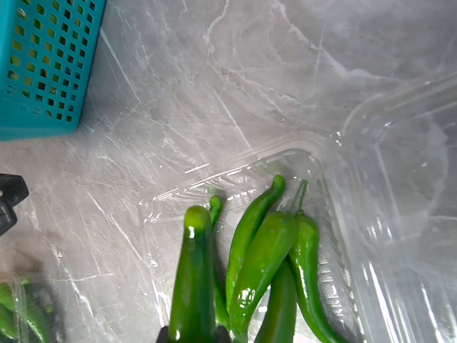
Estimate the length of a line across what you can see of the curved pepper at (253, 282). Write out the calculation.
Physical span ~ 8.7 cm
Edges: (232, 328), (286, 213)
Apparent span = sqrt((286 - 232)**2 + (328 - 213)**2) = 127 px
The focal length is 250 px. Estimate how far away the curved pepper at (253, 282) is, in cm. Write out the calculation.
Distance from the camera = focal length * physical span / apparent span = 250 * 8.7 / 127 = 17.1 cm
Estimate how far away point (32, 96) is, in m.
0.217
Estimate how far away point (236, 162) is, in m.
0.205
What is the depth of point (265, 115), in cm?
19.3
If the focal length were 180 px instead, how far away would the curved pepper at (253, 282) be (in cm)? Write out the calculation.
Distance from the camera = focal length * physical span / apparent span = 180 * 8.7 / 127 = 12.3 cm
